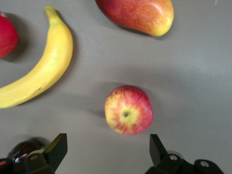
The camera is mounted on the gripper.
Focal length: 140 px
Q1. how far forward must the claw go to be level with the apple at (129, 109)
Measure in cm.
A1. 3.0cm

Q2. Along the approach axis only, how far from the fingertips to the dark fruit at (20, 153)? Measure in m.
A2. 0.062m

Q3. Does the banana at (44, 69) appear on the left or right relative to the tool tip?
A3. Left

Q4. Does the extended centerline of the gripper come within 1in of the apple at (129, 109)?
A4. Nope

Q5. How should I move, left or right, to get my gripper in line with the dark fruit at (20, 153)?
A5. Left

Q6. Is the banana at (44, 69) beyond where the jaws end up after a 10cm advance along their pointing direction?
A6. Nope

